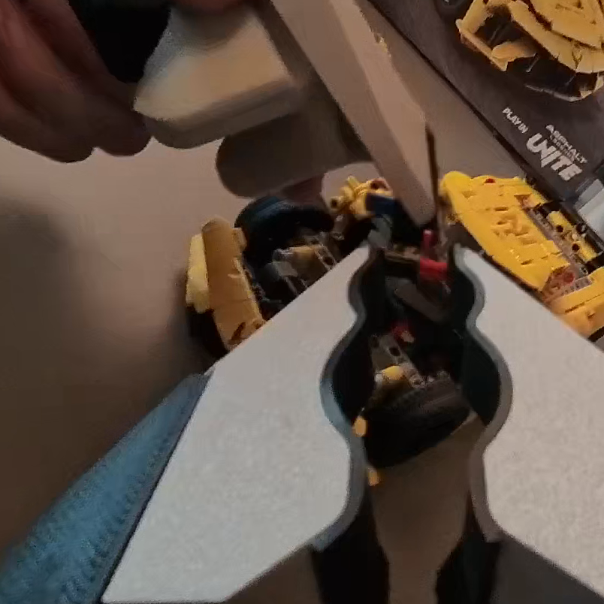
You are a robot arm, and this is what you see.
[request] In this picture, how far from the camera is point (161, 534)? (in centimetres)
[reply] ~7.4 cm.
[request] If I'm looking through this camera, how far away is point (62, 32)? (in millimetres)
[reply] ~188 mm.
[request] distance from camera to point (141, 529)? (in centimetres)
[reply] ~7.6 cm.
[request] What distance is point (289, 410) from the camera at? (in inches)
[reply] ~3.5 in.
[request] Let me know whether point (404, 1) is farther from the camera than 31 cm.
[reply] Yes.
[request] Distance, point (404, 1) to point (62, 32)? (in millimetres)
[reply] ~489 mm.
